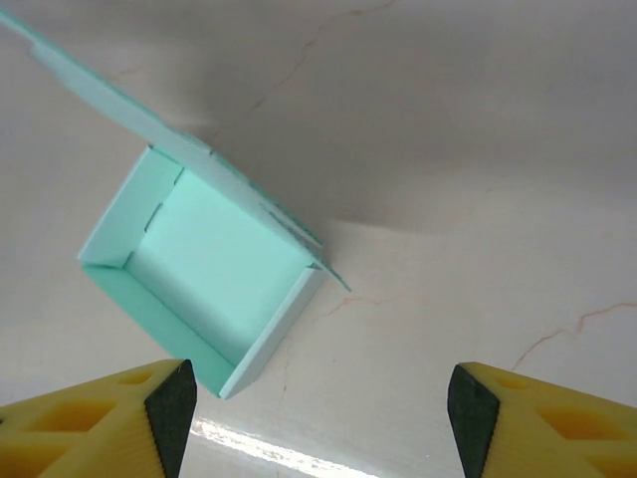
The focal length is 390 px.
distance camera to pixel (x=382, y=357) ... 0.256 m
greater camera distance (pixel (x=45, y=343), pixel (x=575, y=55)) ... pixel (x=45, y=343)
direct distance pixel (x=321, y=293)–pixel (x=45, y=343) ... 0.258 m
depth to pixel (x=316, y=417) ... 0.264 m
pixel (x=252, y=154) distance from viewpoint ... 0.301 m
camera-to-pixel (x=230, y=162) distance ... 0.306 m
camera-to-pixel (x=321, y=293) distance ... 0.273 m
